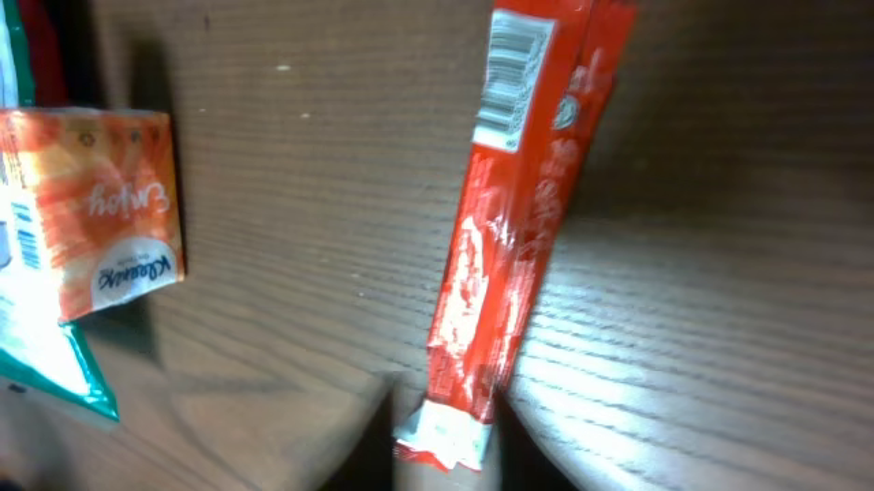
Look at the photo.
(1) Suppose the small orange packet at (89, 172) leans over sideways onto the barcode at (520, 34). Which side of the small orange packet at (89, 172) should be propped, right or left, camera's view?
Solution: Right
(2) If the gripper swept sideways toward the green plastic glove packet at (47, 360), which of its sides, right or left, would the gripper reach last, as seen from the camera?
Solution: Left
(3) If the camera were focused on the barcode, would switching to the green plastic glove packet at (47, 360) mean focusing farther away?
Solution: Yes
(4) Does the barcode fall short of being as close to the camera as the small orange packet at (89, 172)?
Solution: No
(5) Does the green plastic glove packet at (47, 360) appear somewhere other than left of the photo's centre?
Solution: No
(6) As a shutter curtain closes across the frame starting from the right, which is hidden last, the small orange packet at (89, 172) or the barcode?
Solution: The small orange packet
